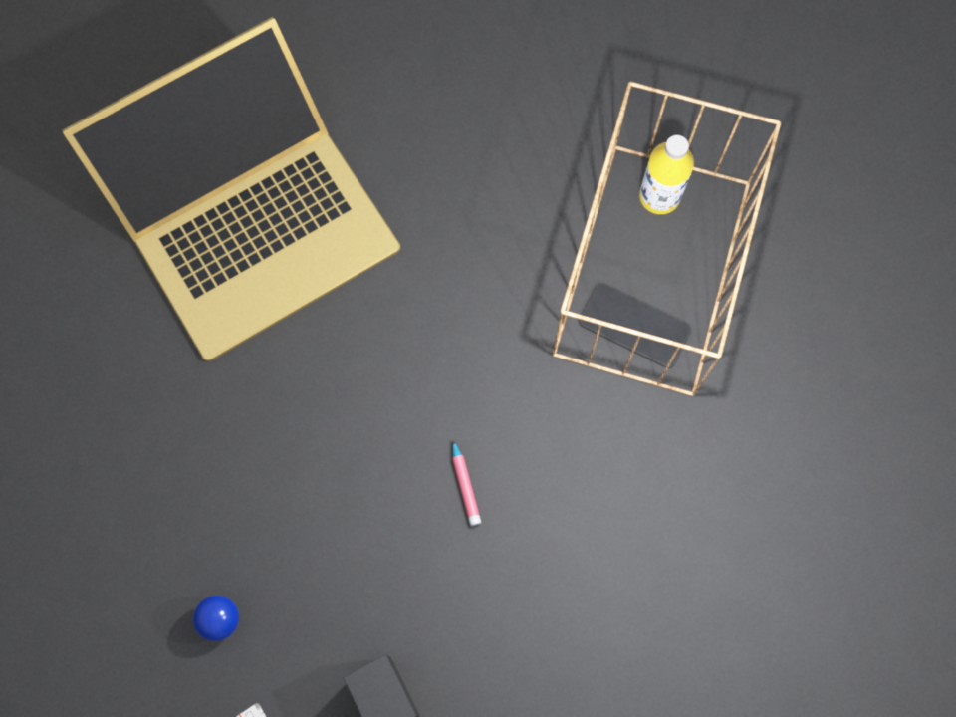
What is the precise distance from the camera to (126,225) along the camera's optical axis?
1.74 meters

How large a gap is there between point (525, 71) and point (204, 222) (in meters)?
0.54

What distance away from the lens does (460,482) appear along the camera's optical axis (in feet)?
5.44

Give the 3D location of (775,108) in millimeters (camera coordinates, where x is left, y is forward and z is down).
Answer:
(-453, 1829, -382)

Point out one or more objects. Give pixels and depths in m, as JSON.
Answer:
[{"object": "laptop", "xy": [233, 189], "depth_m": 1.782}, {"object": "phone", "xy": [634, 318], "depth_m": 1.728}]

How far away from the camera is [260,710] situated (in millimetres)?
1586

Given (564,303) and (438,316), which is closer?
(564,303)

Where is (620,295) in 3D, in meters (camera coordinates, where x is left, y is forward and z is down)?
(-0.207, 1.738, -0.092)

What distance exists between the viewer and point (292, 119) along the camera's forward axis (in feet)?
5.80

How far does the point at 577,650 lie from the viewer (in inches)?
63.26

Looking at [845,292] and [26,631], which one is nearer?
[26,631]

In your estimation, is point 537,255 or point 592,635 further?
point 537,255

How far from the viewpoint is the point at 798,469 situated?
1674 mm

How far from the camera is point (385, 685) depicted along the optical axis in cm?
150.4

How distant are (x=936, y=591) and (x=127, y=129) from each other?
1.27 m

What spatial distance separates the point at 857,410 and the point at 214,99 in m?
1.01

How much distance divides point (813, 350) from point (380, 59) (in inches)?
30.95

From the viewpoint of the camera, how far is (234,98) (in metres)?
1.71
